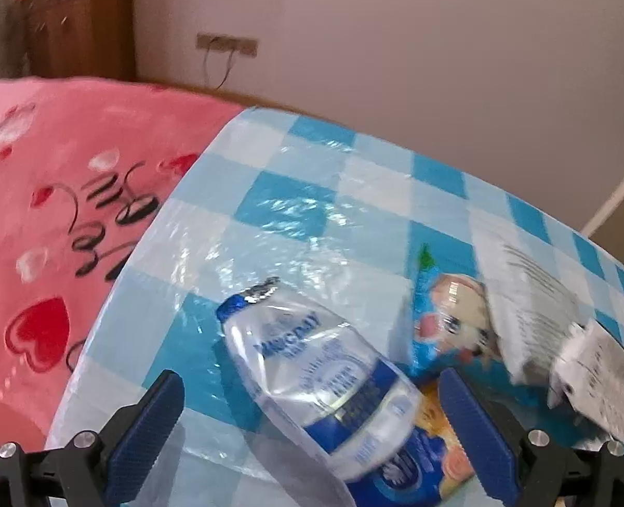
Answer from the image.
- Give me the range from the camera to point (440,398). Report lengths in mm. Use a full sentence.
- Point (440,398) lies at roughly 104 millimeters from the camera.
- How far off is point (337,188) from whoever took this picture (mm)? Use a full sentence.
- Looking through the camera, point (337,188) is about 231 millimeters away.
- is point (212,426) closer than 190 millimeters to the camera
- yes
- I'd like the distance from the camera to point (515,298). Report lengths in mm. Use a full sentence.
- The distance from the camera to point (515,298) is 147 millimeters.
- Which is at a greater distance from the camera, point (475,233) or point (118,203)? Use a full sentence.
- Looking at point (475,233) and point (118,203), the one further back is point (118,203).
